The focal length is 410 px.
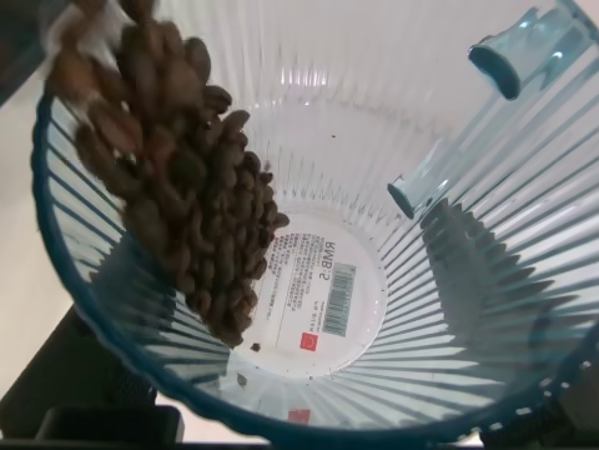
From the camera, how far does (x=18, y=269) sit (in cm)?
23.9

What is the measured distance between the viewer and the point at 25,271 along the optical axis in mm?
250

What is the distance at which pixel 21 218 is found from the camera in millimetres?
227

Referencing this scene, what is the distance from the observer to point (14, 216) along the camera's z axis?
22.0 cm

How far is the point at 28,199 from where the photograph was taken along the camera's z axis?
0.743 ft
